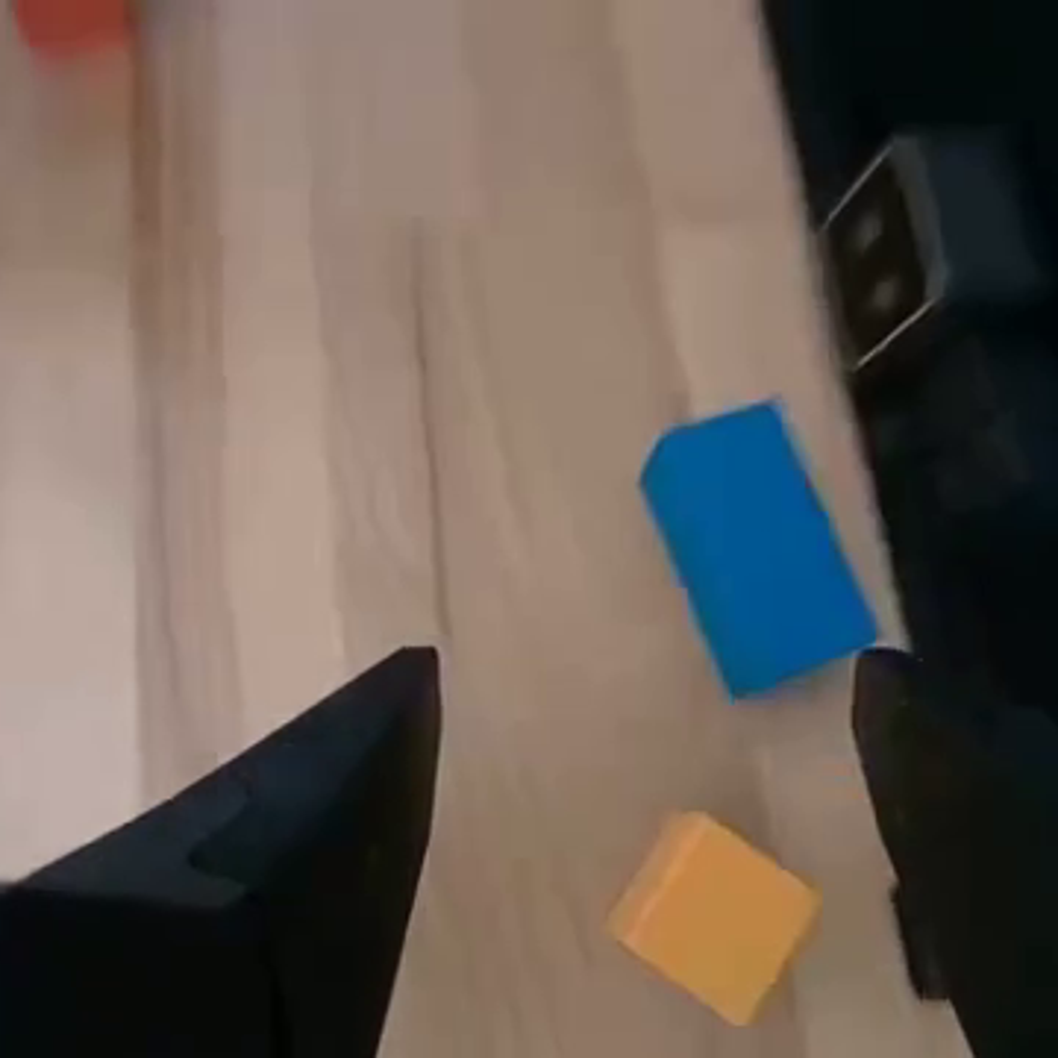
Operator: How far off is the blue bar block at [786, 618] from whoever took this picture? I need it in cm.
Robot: 20.9 cm.
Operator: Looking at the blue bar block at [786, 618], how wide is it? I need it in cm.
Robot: 3.5 cm.
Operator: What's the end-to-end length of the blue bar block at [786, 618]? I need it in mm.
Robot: 60 mm.
